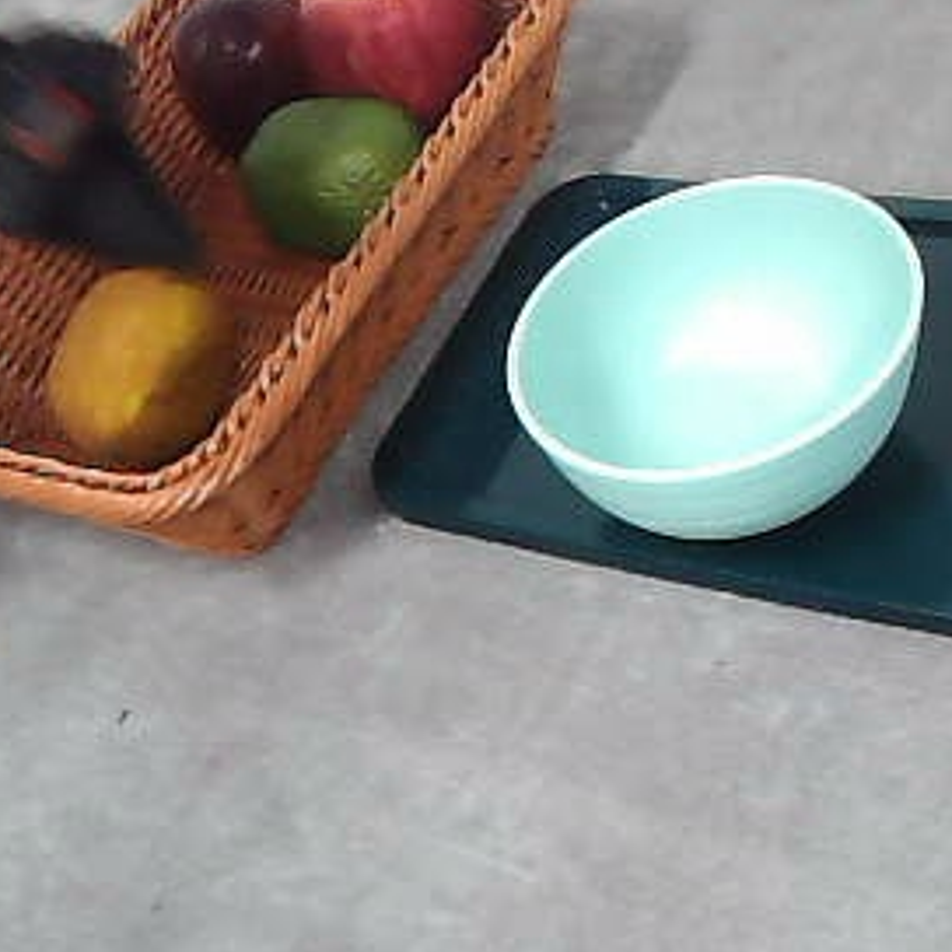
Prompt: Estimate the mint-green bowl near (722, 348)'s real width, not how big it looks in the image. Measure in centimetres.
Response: 12 cm.

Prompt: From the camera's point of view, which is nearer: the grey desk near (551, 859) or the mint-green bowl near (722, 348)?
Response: The grey desk.

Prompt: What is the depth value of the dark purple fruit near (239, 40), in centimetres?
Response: 60 cm.

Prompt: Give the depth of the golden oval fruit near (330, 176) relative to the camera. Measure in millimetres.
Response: 556 mm.

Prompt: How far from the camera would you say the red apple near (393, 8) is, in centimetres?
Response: 56 cm.

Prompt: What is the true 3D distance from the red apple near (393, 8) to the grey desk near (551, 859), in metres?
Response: 0.32 m.

